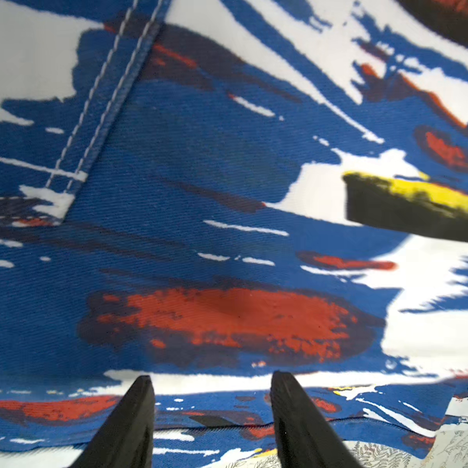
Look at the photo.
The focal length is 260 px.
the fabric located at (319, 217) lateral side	right
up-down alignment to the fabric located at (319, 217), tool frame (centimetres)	up by 4
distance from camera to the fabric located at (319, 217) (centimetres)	11
